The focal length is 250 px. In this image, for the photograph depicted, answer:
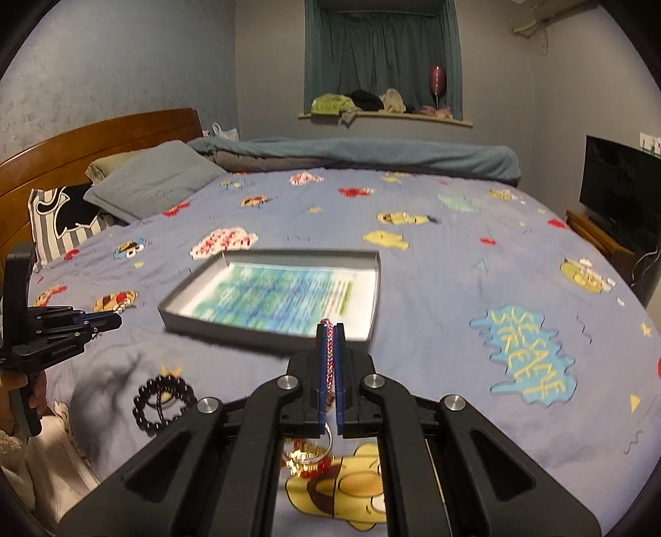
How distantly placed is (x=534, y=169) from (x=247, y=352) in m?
2.803

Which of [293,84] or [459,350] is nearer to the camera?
[459,350]

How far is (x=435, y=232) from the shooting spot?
524mm

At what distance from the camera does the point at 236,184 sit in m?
1.015

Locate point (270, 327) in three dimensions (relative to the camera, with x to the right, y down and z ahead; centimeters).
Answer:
(-7.3, 7.3, 31.5)

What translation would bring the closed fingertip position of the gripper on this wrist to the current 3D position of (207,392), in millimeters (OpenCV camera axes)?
(-130, 94, 99)

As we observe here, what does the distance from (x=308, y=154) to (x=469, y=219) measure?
88.4 centimetres

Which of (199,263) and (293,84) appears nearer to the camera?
(199,263)

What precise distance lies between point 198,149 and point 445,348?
1628mm

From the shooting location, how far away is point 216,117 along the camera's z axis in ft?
6.006

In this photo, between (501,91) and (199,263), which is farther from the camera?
(501,91)

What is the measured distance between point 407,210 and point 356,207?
141 millimetres

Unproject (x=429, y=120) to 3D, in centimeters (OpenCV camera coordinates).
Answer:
(92.1, -135.4, 187.3)

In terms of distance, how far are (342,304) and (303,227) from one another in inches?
12.05

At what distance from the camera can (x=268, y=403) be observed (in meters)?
0.068

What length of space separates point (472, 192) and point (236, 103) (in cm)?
239.6

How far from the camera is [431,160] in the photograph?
3.436 feet

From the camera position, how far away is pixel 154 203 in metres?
0.780

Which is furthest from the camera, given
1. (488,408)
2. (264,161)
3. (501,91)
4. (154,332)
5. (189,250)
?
(501,91)

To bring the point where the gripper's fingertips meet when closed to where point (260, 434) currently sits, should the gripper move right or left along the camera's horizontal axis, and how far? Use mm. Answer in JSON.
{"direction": "left", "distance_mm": 19}

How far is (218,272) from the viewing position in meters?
0.446

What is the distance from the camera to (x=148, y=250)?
543mm

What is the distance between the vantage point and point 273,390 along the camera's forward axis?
0.073m

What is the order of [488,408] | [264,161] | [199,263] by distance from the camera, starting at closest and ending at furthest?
[488,408]
[199,263]
[264,161]

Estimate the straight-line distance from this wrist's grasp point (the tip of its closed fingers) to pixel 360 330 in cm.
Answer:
17.3

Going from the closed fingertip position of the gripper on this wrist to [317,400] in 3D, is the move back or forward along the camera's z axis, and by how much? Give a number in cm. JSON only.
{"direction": "back", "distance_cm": 5.5}

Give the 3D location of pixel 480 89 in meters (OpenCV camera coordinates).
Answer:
(1.382, -1.635, 1.534)
